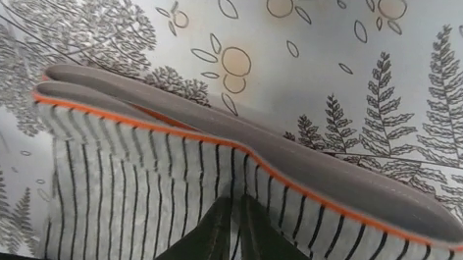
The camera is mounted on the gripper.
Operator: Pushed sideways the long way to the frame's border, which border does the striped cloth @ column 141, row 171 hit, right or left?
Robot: right
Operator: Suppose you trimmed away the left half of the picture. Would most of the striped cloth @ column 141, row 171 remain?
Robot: no
